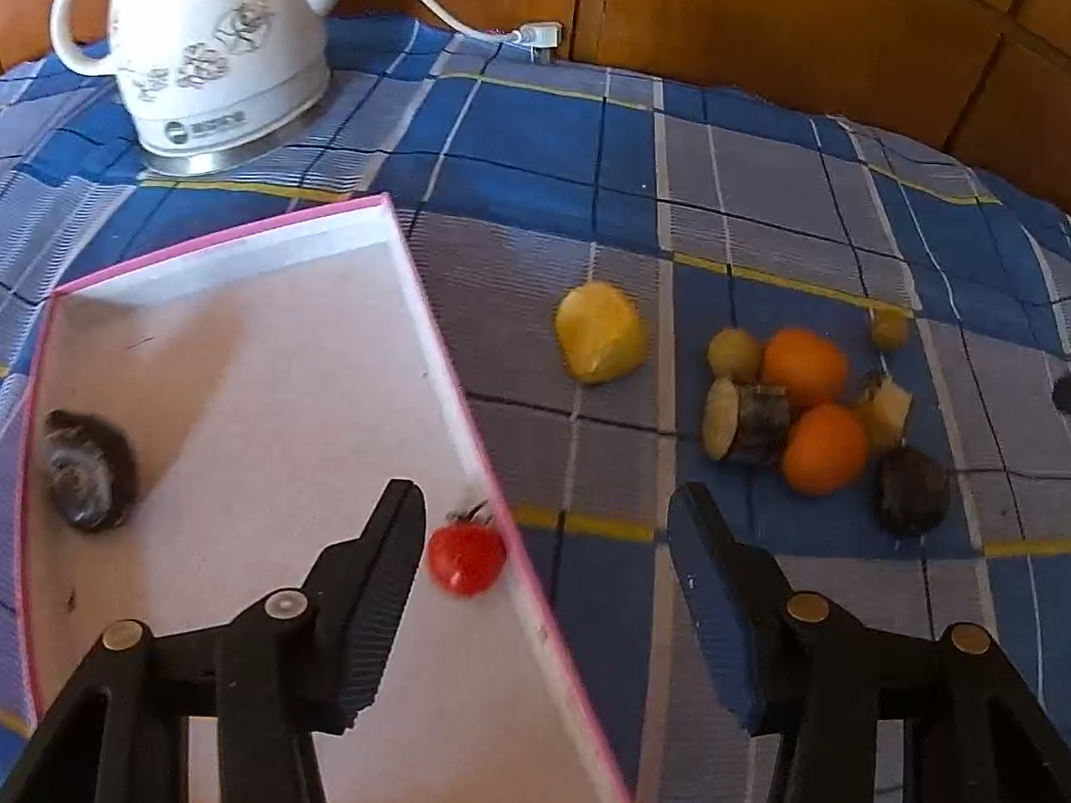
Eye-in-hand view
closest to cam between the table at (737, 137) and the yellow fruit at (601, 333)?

yellow fruit

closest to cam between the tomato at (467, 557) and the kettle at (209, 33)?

tomato

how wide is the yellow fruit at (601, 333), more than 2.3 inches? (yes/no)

No.

